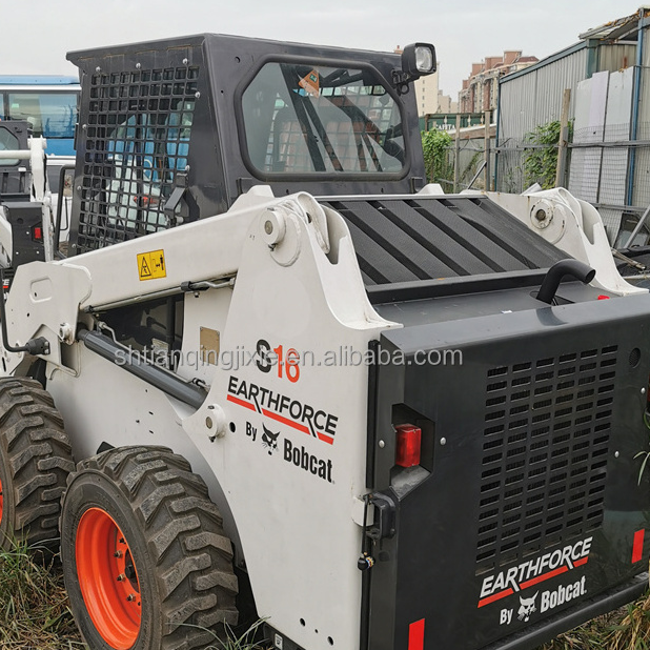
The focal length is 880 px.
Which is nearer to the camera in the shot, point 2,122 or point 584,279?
point 584,279

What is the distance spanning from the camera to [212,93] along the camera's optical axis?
330 cm

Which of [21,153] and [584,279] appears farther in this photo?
[21,153]

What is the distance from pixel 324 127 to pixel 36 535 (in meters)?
2.12

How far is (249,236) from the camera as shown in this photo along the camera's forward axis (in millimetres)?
2723

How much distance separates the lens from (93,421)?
3.95 metres

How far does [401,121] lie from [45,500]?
89.7 inches

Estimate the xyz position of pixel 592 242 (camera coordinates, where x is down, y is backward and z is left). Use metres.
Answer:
(-0.32, -3.46, -1.03)

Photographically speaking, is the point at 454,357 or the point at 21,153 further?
the point at 21,153

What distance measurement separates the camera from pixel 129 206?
12.5ft

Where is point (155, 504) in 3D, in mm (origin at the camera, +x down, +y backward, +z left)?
(586, -2840, 555)

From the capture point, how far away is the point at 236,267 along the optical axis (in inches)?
111

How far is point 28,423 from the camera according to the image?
12.3 feet

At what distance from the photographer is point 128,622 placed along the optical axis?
3.23m

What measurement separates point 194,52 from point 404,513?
198cm

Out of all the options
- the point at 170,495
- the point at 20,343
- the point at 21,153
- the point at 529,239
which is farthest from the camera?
the point at 21,153

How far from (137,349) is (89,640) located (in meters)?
1.15

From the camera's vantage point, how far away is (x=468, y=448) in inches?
98.0

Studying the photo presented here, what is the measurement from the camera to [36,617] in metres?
3.53

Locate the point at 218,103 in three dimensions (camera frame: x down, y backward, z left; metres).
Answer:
(-0.82, -3.30, 0.40)

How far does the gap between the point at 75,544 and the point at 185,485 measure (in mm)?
629

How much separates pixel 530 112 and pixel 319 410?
51.2 ft

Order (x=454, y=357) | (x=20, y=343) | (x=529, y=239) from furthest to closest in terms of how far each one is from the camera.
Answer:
(x=20, y=343) → (x=529, y=239) → (x=454, y=357)
